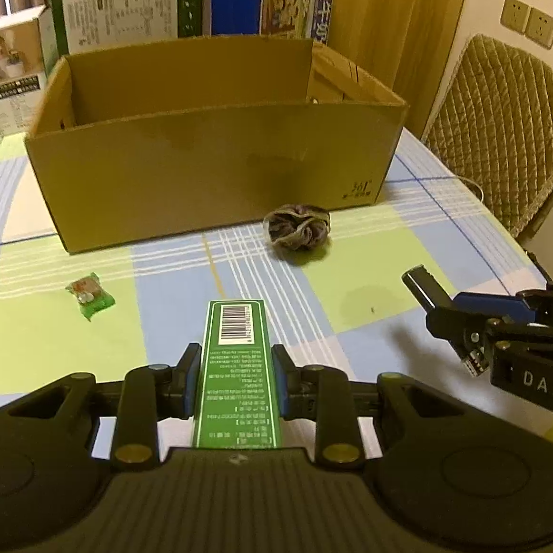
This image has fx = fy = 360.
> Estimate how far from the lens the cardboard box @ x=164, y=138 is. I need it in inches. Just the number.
9.8
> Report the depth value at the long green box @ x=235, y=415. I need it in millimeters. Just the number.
108
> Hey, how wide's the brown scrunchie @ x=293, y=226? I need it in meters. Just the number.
0.040
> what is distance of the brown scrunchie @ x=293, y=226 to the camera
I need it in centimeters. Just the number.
30.9
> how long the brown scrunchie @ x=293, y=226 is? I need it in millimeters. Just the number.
59
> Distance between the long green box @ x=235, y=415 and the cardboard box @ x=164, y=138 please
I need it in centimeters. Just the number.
20.9
